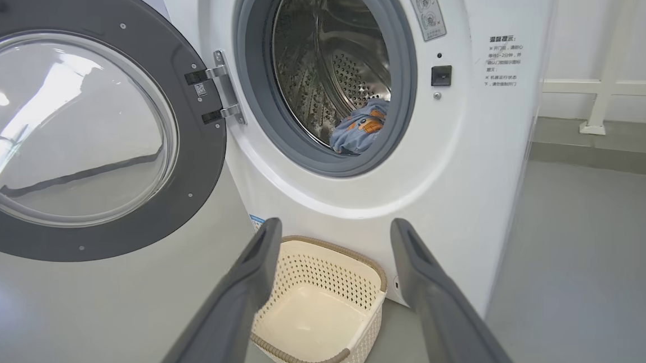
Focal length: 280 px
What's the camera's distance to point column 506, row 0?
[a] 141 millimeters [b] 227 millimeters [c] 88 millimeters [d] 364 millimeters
b
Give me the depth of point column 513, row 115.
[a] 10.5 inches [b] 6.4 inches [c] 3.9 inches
a
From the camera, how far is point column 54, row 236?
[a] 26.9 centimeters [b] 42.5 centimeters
b
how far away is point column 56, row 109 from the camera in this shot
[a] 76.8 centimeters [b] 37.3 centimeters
b
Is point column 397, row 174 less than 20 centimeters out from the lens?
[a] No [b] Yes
a
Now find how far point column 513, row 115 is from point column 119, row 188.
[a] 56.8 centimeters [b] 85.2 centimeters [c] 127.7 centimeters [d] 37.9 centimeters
a
